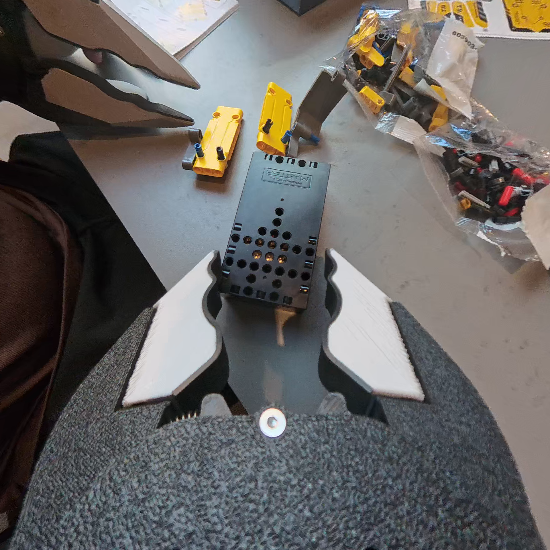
Input: Can you tell how far the black perforated box at pixel x=276, y=226 is from the camera?
1. 0.307 m 2. 0.145 m 3. 0.033 m 4. 0.069 m
Output: 2
Input: Can you tell how far the surface at x=236, y=49 is from the camera?
1. 0.494 m 2. 1.068 m 3. 0.229 m
Output: 3
Input: Can you tell how far the grey curved panel at pixel x=315, y=113 is from the camera?
1. 0.398 m 2. 0.833 m 3. 1.745 m 4. 0.190 m
Output: 4
Input: Can you tell how far the booklet at pixel x=178, y=17 is from the camera?
1. 0.238 m 2. 0.510 m
Output: 1
Input: Can you tell how far the surface at x=347, y=308 is from the camera?
1. 0.090 m 2. 0.051 m 3. 0.029 m
Output: 1
Input: Can you tell how far the surface at x=78, y=212 is from the camera?
1. 0.548 m 2. 0.148 m 3. 0.285 m 4. 1.055 m
Output: 3
Input: What depth would a depth sensor at the camera report for the grey table at pixel x=435, y=281?
1. 0.085 m 2. 0.621 m 3. 0.165 m 4. 0.320 m
Output: 3
